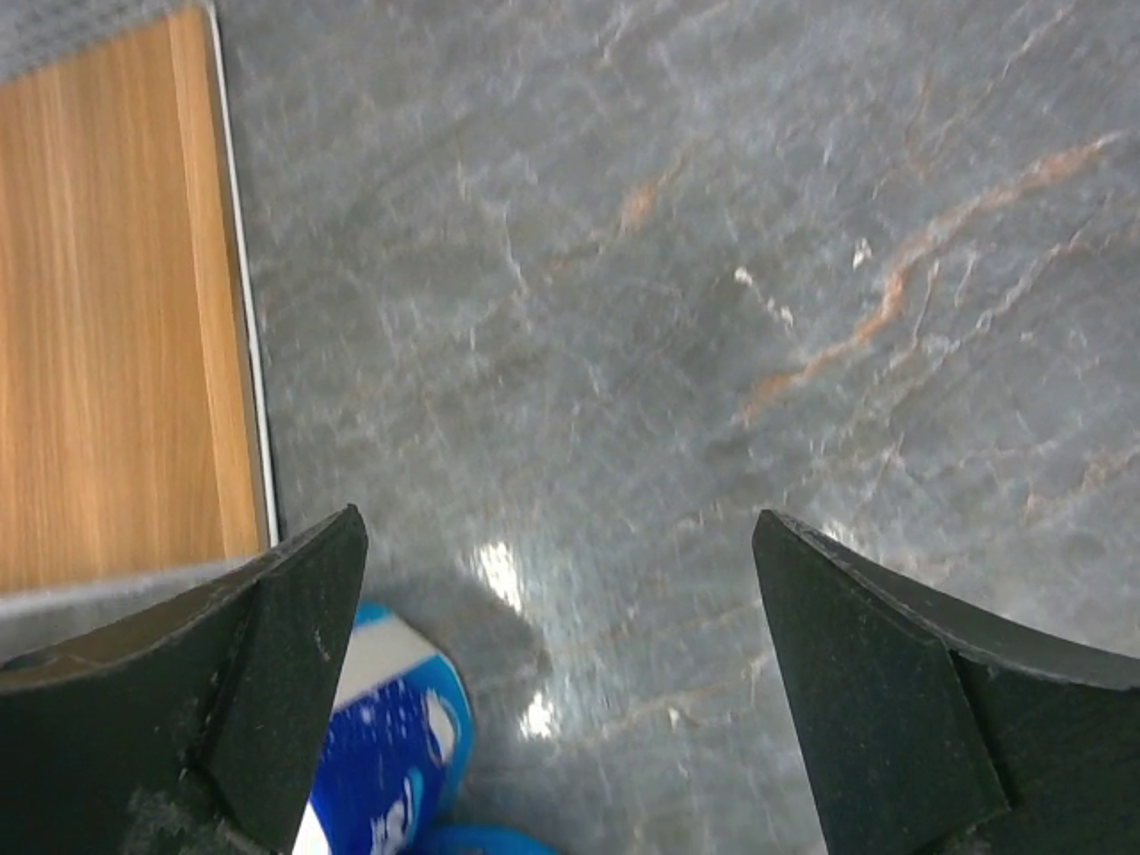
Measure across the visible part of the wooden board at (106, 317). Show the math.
True size: about 28.5 cm
Edge pixels: (78, 55), (135, 571)
Apparent size = sqrt((135 - 78)^2 + (571 - 55)^2) = 519 px
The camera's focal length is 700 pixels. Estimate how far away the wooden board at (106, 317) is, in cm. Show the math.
Depth = focal length * true size / apparent size = 700 * 28.5 / 519 = 38.4 cm
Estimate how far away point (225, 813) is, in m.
0.089
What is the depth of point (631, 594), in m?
0.297
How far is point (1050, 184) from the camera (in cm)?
26.7
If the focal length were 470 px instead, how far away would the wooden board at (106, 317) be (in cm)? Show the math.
Depth = focal length * true size / apparent size = 470 * 28.5 / 519 = 25.8 cm
